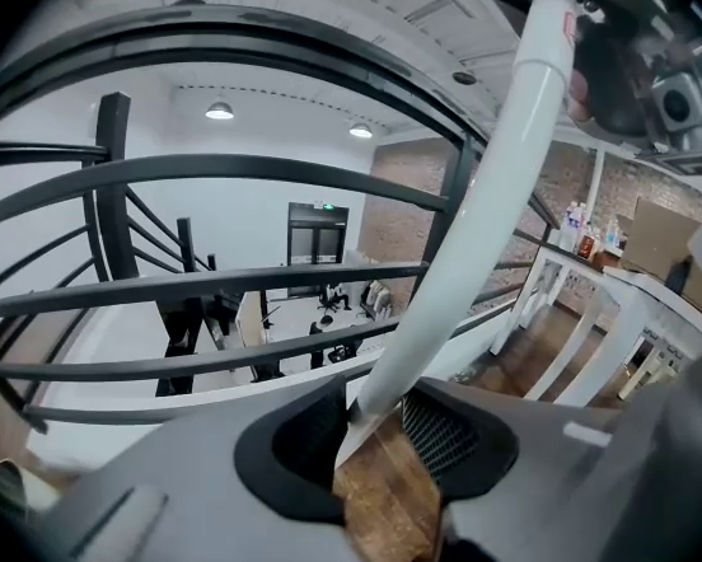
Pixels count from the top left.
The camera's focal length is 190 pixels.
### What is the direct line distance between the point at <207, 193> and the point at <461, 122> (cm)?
Straight line: 540.8 cm.

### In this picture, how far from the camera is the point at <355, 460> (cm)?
I'd estimate 48.6 cm.

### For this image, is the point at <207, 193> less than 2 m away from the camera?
no

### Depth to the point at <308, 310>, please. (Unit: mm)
5871 mm or so.

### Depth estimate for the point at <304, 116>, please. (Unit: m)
It's 4.074 m away.

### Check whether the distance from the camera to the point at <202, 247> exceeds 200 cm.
yes

